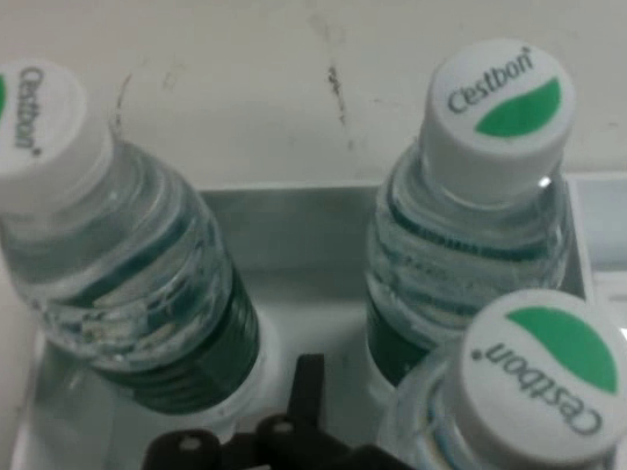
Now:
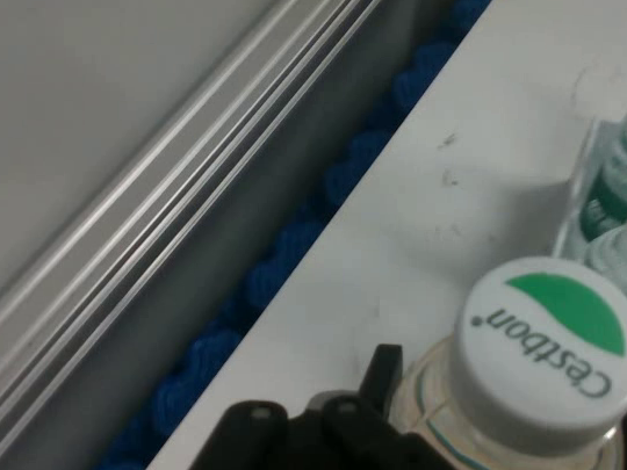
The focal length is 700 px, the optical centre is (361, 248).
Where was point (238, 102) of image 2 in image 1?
out of view
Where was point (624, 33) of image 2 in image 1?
[176, 12]
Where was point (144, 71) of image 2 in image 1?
out of view
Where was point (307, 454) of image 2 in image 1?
moved
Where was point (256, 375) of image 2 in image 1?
out of view
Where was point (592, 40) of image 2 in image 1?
[134, 35]
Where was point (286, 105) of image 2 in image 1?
out of view
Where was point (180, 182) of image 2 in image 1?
out of view
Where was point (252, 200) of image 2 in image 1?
out of view
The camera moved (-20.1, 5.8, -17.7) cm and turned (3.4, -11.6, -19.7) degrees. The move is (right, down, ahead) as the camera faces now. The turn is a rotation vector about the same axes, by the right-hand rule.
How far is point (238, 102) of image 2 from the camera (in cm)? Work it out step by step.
Same point in image 1: out of view, so can't triangulate
Depth ≈ 63.4 cm
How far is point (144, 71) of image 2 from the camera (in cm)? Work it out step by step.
Same point in image 1: out of view, so can't triangulate
Depth ≈ 58.3 cm
